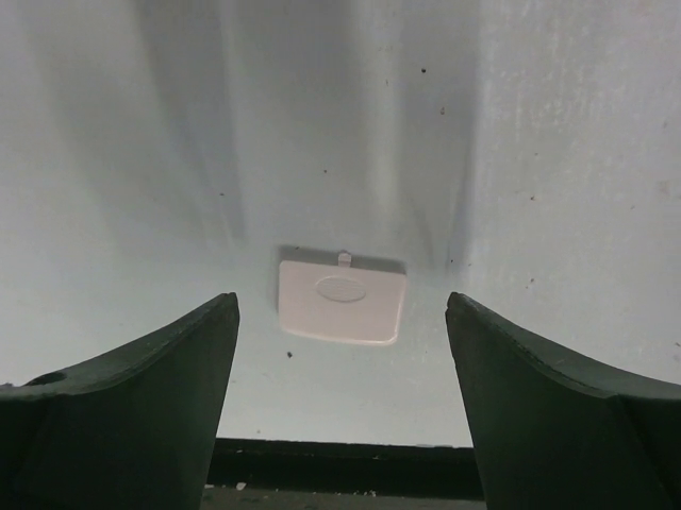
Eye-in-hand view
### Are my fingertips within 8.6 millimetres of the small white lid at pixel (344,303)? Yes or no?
no

